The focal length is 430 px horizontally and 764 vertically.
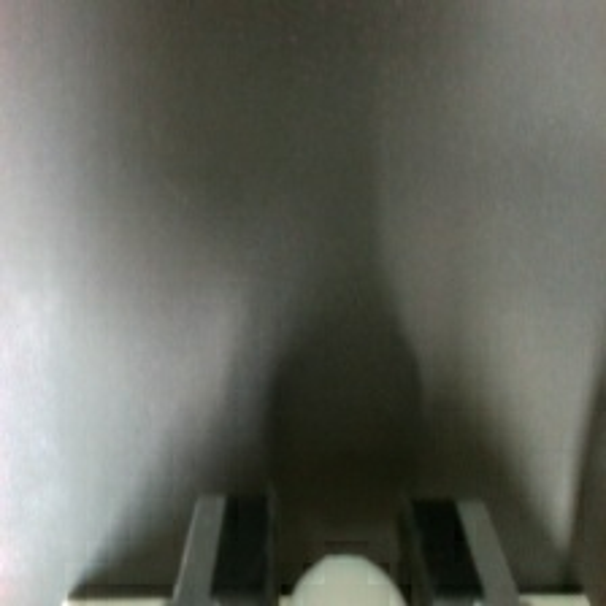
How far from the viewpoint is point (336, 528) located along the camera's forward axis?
0.313 feet

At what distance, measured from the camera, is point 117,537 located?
3.71 inches

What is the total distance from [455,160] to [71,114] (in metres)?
0.067

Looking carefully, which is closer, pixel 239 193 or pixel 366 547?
pixel 239 193

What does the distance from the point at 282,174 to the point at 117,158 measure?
29 mm

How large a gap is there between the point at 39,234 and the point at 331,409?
0.190 feet

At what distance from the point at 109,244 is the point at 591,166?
8.8cm

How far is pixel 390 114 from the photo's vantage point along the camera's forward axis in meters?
0.074

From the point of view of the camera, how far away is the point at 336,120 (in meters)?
0.074

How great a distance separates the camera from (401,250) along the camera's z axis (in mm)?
81

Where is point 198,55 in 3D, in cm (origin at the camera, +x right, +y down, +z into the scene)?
(-1.8, -2.3, 7.1)

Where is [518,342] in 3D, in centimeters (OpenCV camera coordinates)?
(4.2, 0.5, 8.6)

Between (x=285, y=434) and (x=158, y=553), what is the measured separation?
33 millimetres

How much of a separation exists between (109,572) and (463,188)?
88mm

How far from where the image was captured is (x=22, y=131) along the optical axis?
0.240 ft

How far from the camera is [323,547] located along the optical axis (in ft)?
0.316

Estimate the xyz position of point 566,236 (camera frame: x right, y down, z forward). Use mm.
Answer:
(49, -7, 81)

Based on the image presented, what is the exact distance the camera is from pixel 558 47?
0.239ft

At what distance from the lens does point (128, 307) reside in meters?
0.081

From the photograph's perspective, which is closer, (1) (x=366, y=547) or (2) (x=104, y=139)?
(2) (x=104, y=139)

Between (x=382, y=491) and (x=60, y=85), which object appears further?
(x=382, y=491)
